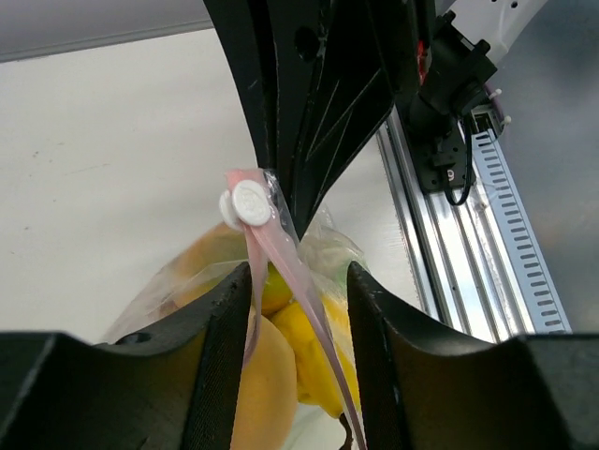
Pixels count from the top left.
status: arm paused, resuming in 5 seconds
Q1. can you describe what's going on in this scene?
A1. a clear plastic bag with orange and yellow things inside sits on a pale surface, and black gripper fingers are up close to it. another black robot gripper is at the pink strip along the bag's opening, and there's a metal rail off to the right.

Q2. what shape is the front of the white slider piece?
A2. it's round, like a small disc.

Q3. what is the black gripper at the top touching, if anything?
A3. it looks like it's touching the end of the bag's pink strip, by the white slider.

Q4. Please report the distance between the lens and the spot at pixel column 142, row 340. Use cm.
A4. 7.6 centimetres

Q5. How far from the camera would you say the spot at pixel column 228, row 74 is? Use cm.
A5. 54.2 centimetres

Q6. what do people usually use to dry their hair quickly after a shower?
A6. a hair dryer

Q7. Report the depth value at the pink zipper at column 281, row 251. Use cm.
A7. 13.4 centimetres

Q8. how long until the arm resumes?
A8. it resumes in 5 seconds.

Q9. depth from camera for the slider at column 251, row 203
Use cm.
A9. 13.0 centimetres

